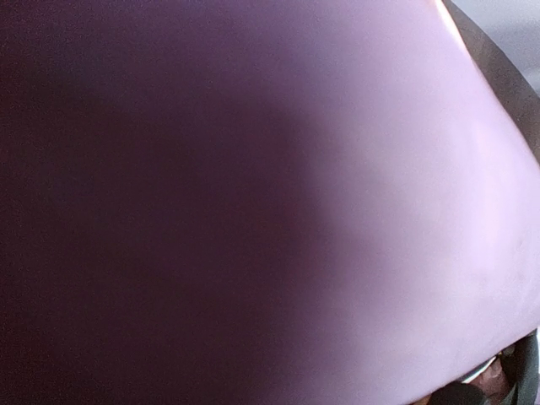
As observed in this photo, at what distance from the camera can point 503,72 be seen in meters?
0.299

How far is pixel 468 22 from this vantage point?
0.330 meters
